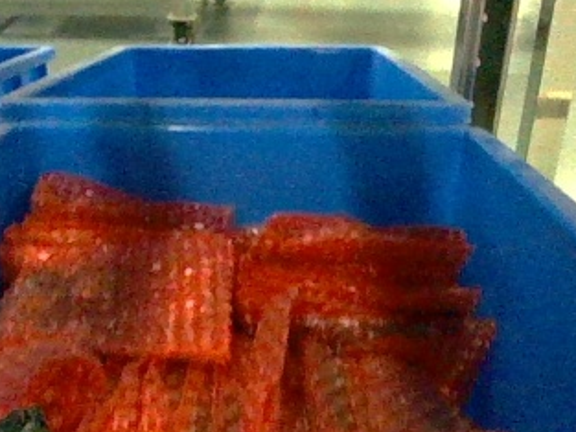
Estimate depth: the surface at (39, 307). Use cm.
41 centimeters
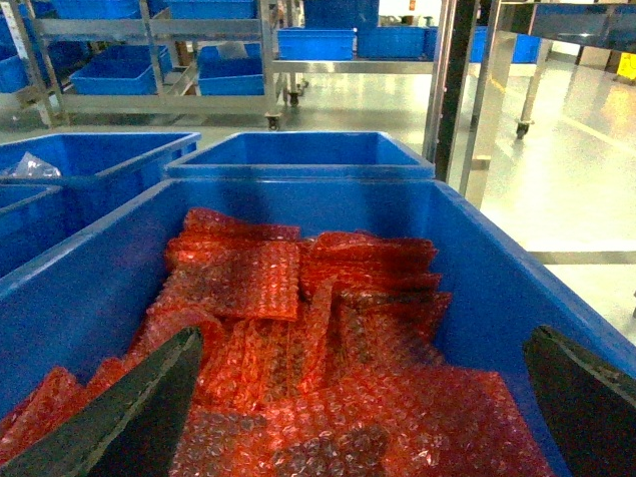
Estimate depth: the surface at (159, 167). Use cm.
73 centimeters
